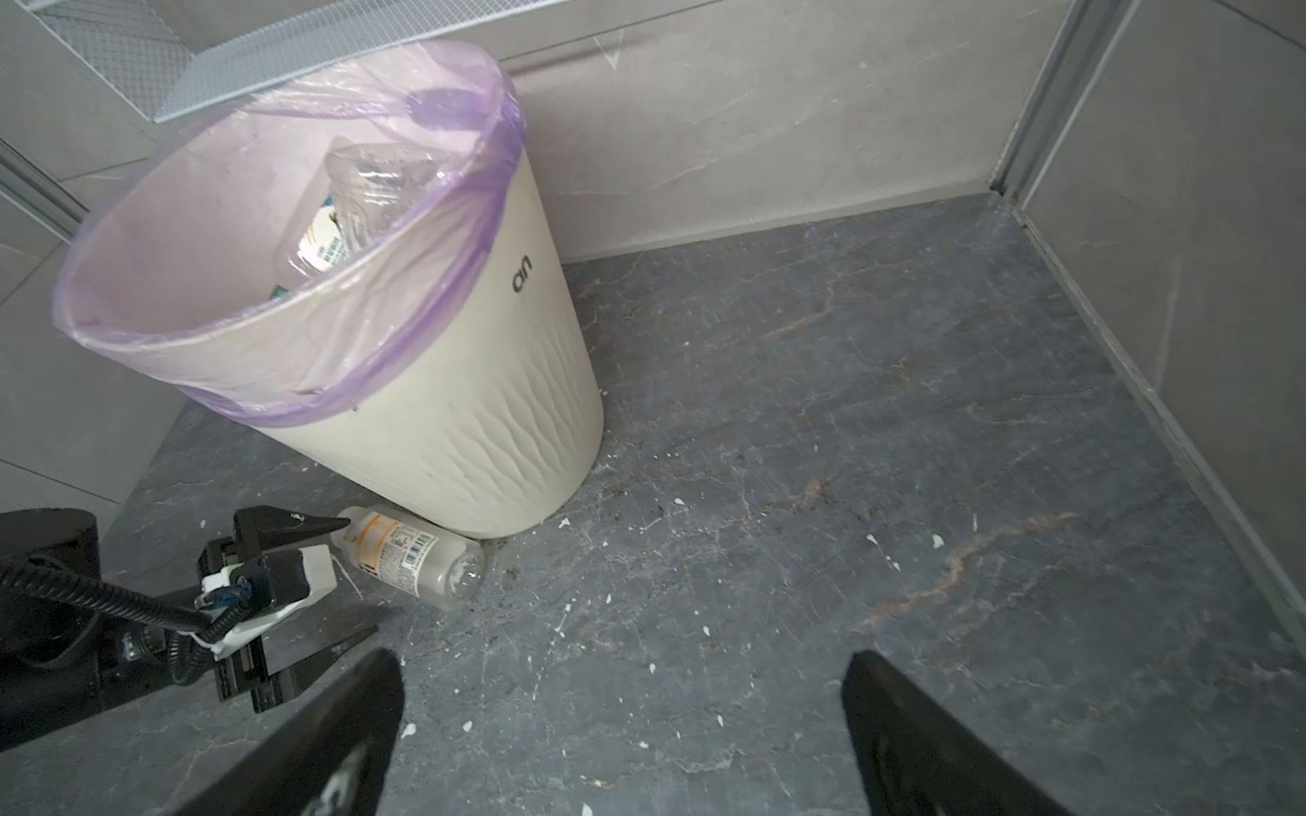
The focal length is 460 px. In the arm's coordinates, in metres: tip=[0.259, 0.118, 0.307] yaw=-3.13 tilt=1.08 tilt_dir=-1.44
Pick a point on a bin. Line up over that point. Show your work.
Bin: pixel (415, 369)
Going straight down, the gripper lands at: (707, 722)
Gap right in the picture: about -0.124 m
Gap up in the picture: about 0.142 m
Picture right, in the arm's axes = (cos(yaw), sin(yaw)) = (cos(-3.13), sin(-3.13)) = (-1.000, -0.012)
Picture up, in the arm's axes = (-sin(yaw), cos(yaw)) = (0.012, -1.000)
Move = gap right * picture right + gap up * picture up = -0.124 * (-1.000, -0.012) + 0.142 * (0.012, -1.000) = (0.126, -0.141) m
Goal = tip + move = (0.259, 0.118) + (0.126, -0.141) = (0.385, -0.023) m
Distance to move = sqrt(0.126^2 + (-0.141)^2) = 0.189 m
Already lined up (within 0.02 m)? 0.189 >= 0.02, so no
